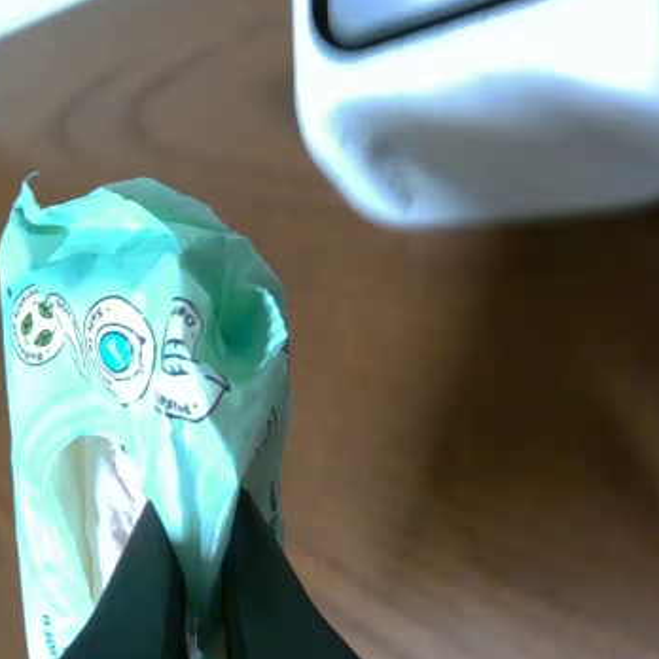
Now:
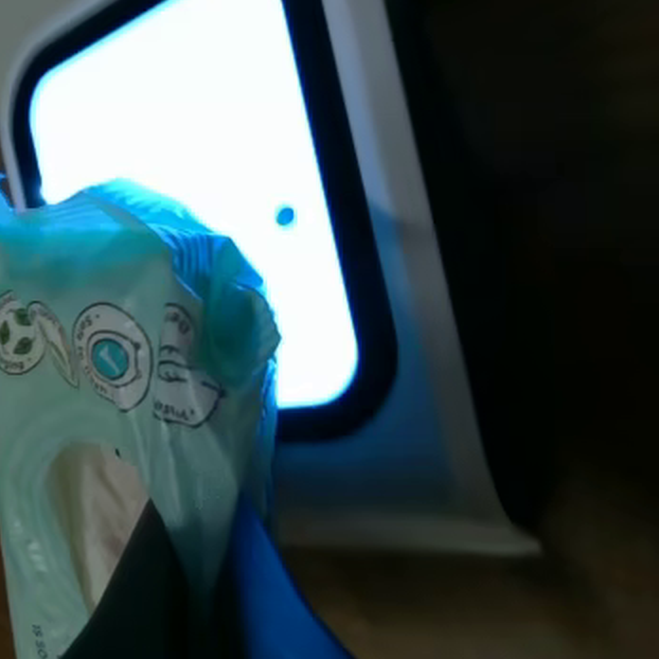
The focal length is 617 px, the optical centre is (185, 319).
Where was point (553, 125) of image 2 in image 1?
out of view
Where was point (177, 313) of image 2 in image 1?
moved
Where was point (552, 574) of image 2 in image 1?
out of view
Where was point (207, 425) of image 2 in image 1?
moved
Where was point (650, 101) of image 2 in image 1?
out of view
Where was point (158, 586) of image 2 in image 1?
on the gripper
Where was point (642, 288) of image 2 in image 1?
out of view
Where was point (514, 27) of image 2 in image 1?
out of view
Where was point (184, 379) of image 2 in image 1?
moved
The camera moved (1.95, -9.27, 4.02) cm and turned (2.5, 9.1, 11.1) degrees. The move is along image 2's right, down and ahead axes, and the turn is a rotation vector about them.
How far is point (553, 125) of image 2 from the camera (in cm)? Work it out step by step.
Same point in image 1: out of view, so can't triangulate
Depth ~ 14.7 cm
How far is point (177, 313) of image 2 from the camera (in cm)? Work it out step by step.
Same point in image 1: it moved, so can't triangulate
Depth ~ 8.1 cm
